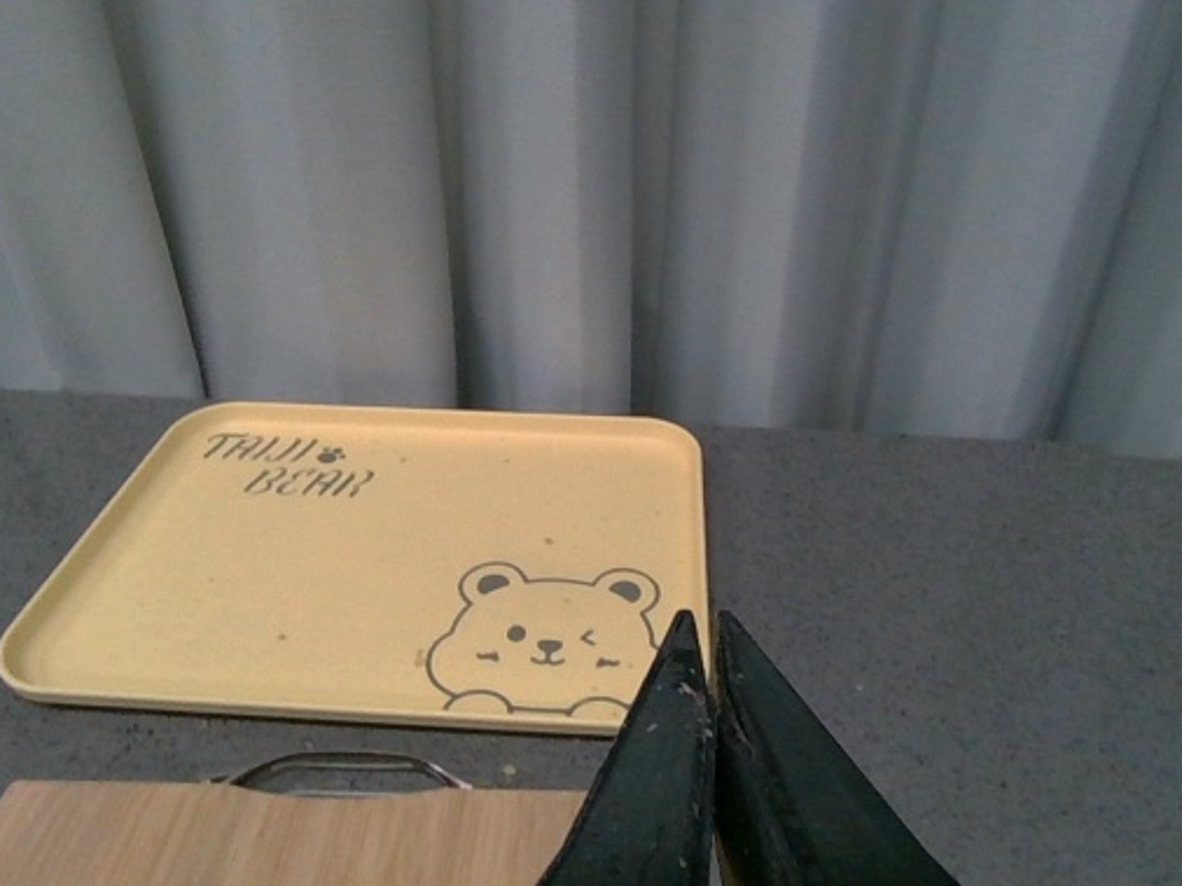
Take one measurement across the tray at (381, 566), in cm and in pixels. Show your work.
Physical size ≈ 31.5 cm
Edges: (68, 554), (703, 579)
Apparent size = √((703 − 68)² + (579 − 554)²) = 635 px
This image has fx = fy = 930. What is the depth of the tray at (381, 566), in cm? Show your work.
Depth = focal length × physical size ÷ apparent size = 930 × 31.5 ÷ 635 = 46.1 cm
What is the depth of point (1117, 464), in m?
0.563
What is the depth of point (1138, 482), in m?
0.545
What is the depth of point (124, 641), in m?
0.423
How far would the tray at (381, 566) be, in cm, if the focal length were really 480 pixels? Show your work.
Depth = focal length × physical size ÷ apparent size = 480 × 31.5 ÷ 635 = 23.8 cm
